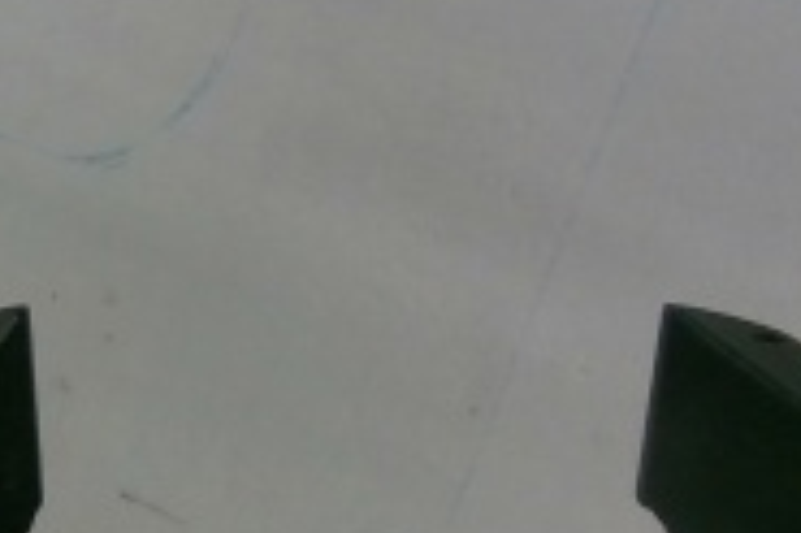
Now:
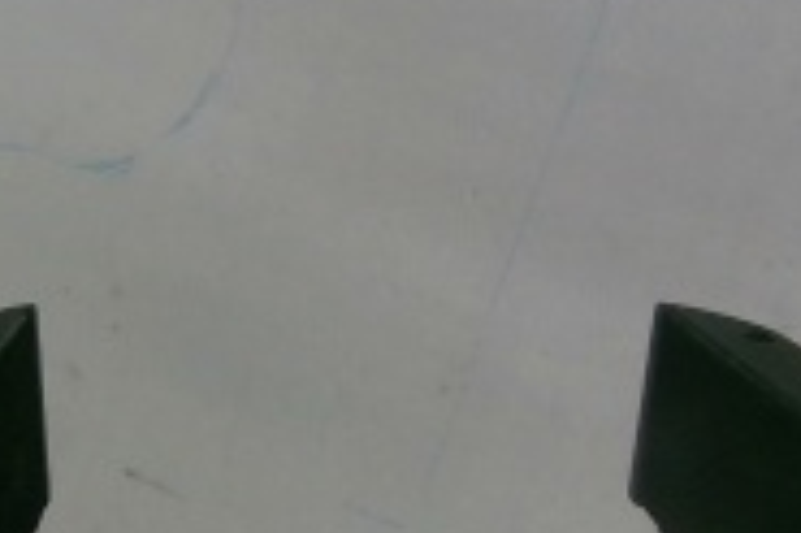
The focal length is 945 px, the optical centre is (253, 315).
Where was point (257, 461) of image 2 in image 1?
[265, 485]
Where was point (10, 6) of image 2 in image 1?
out of view
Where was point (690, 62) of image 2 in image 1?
[759, 49]
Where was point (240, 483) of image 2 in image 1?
[246, 508]
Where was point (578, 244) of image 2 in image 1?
[626, 252]
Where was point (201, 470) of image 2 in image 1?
[203, 493]
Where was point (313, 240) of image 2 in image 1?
[329, 244]
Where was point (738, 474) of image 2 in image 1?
on the gripper
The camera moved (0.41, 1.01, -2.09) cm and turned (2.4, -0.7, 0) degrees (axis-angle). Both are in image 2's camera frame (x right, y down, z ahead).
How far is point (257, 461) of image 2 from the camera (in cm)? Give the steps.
Match in image 1: (265, 485)
Lens distortion: small
Without the rotation = (265, 485) rotated by (-2.4, 0.7, 0) degrees = (277, 526)
Shift in y = 526 - 461 = 65 px
Pixels from centre = 526 - 315 = 211 px
Depth = (focal length * move down - pixels from centre * move ahead) / shift = (945 * 1.01 - 211 * (-2.09)) / 65 = (954.45 - (-440.99)) / 65 = 1395.44 / 65 = 21.5 cm
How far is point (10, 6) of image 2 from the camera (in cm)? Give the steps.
Match in image 1: out of view, so can't triangulate
Depth by eye ~ 21.6 cm
